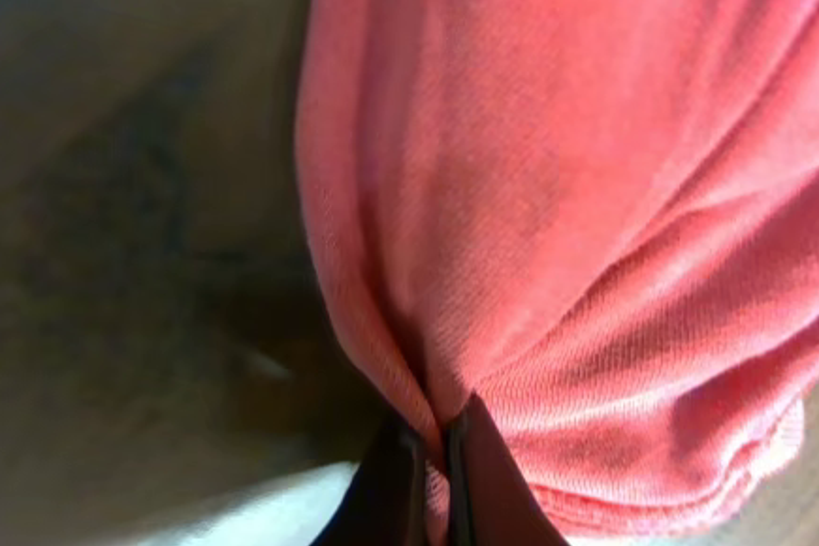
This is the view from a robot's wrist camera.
Prompt: How far to the left or right of where the gripper is pointing is the red cloth near [658, 85]?
Response: 39 millimeters right, more or less.

Prompt: How far is the red cloth near [658, 85] from me, looking through this camera?
Response: I'd estimate 105 millimeters.

Prompt: To line the tool tip up with the red cloth near [658, 85], do you move up or down in the image?
Response: The answer is up.

